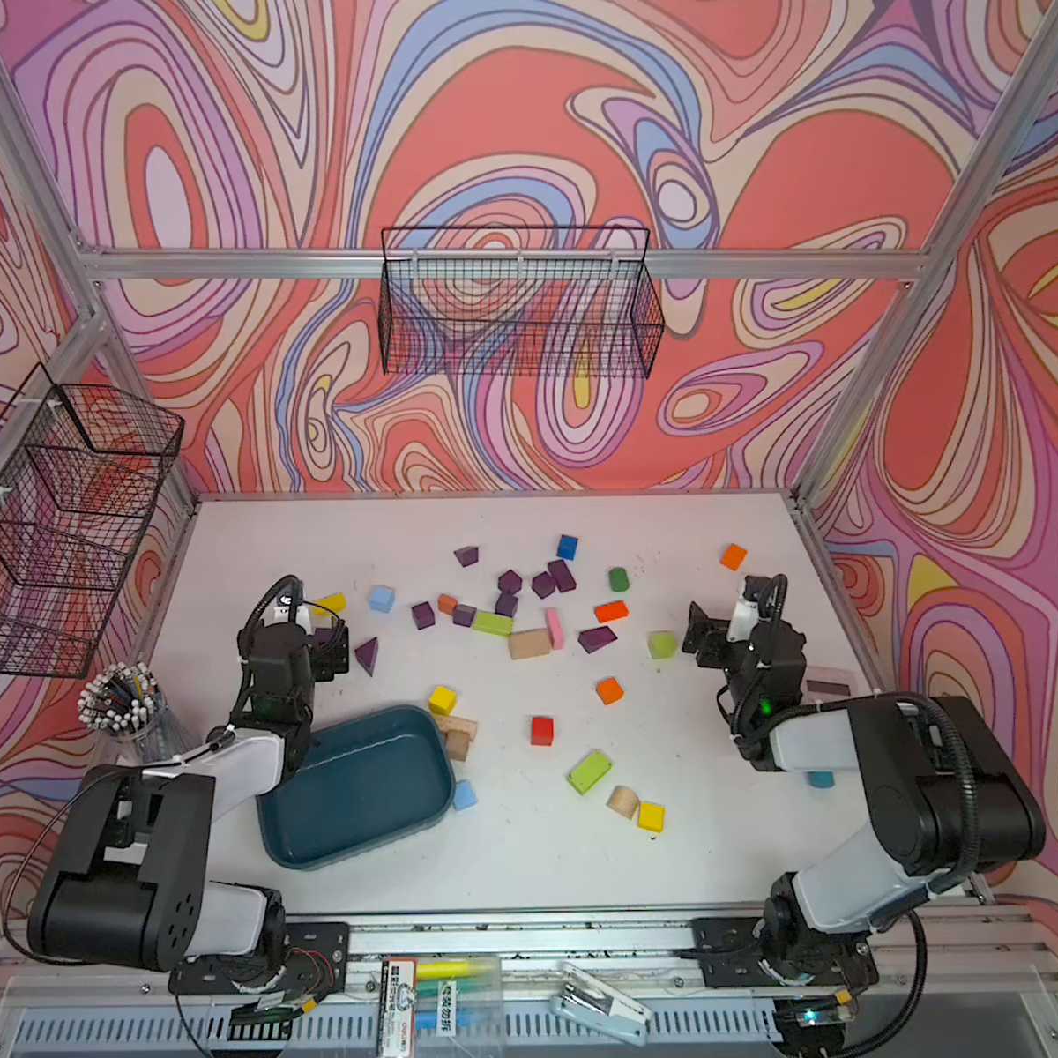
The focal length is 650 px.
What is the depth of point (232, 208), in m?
0.874
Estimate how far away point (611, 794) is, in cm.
87.3
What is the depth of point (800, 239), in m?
0.910
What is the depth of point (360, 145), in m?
0.823
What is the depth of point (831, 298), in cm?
97.4
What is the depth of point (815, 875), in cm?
62.9
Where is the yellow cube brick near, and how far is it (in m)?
(651, 817), 0.850 m
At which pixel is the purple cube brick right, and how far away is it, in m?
(563, 577), 1.096 m
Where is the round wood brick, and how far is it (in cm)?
(623, 799), 86.1 cm
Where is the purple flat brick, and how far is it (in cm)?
(592, 639), 101.8 cm
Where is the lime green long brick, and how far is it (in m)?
(501, 625), 1.044 m
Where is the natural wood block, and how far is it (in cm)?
(524, 644), 101.6 cm
